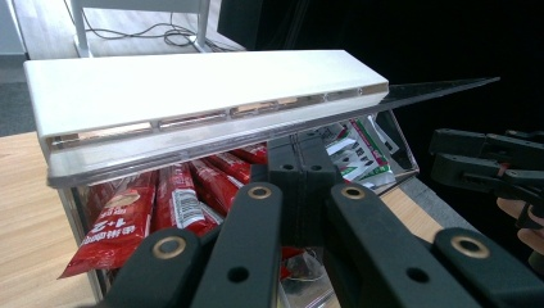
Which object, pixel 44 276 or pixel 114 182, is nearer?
pixel 114 182

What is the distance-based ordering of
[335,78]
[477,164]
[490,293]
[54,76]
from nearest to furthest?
[490,293], [54,76], [477,164], [335,78]

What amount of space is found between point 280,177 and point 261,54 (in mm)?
176

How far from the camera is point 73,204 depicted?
0.403 ft

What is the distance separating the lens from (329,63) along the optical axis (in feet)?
0.873

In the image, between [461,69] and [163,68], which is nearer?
[163,68]

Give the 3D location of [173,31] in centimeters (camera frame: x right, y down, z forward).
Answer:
(-76.6, -95.7, 216.0)

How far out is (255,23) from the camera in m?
1.788

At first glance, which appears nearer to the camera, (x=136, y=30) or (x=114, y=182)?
(x=114, y=182)

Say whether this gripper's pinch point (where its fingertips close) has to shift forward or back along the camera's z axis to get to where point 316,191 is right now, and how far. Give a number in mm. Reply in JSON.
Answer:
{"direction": "back", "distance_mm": 19}

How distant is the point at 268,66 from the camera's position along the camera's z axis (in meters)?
0.226

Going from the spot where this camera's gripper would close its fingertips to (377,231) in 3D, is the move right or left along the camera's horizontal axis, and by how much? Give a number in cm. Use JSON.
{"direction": "right", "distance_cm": 1.9}

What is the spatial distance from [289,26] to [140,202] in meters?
1.748

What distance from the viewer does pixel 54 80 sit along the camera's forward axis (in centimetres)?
14.5

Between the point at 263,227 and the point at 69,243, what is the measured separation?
35.8 centimetres

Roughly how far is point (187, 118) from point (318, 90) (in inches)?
4.30

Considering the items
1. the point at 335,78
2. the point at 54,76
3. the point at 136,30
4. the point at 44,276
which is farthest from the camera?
the point at 136,30

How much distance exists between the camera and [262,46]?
1855mm

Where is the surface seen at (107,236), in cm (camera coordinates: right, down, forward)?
(-6.4, 3.2, 10.8)

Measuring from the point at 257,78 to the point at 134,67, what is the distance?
0.270 feet

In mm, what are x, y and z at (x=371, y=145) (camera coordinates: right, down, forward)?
(89, -8, 250)

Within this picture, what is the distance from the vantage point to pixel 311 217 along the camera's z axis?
0.090m

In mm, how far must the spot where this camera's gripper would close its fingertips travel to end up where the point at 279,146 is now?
3

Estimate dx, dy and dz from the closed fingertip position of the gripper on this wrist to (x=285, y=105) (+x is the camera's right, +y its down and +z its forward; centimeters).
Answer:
(0.5, -2.9, 8.8)

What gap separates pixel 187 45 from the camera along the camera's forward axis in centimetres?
206.9

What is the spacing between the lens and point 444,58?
3.564 ft

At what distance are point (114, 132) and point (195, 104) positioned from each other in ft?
0.152
